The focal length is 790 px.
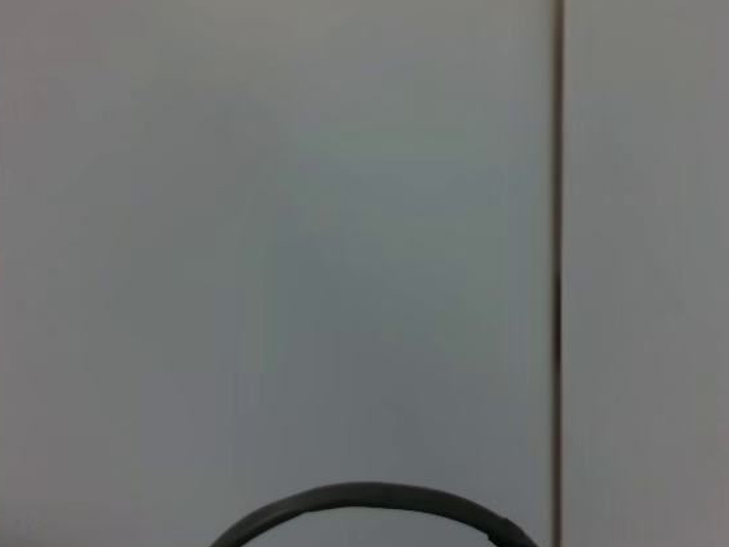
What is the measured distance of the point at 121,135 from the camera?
18.85 inches

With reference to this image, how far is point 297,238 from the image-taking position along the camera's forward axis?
1.434 feet

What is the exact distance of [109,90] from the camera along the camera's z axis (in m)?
0.479

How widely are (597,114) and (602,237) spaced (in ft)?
0.187

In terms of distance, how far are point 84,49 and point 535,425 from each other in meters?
0.341

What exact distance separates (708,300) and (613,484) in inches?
3.93

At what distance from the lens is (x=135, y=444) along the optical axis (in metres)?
0.498

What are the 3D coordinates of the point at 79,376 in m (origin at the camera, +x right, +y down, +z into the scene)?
(-0.180, 0.065, 0.510)

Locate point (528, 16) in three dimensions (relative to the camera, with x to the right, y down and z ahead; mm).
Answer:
(77, -122, 374)

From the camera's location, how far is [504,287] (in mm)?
391

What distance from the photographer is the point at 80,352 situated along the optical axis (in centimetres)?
50.9

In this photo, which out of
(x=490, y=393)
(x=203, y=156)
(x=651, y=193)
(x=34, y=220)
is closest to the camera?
(x=651, y=193)

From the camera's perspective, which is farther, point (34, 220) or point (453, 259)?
point (34, 220)

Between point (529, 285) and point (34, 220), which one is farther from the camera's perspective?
point (34, 220)

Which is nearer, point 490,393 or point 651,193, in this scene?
point 651,193

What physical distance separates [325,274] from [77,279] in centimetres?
17.2

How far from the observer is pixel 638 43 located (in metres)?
0.353

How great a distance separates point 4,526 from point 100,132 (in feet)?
0.904

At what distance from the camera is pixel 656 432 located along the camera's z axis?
14.48 inches

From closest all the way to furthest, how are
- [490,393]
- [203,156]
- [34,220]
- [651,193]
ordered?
[651,193] < [490,393] < [203,156] < [34,220]

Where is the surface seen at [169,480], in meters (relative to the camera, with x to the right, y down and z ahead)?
(-0.118, 0.126, 0.489)

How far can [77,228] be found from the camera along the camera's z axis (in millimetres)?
499

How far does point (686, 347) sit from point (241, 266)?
0.240 metres
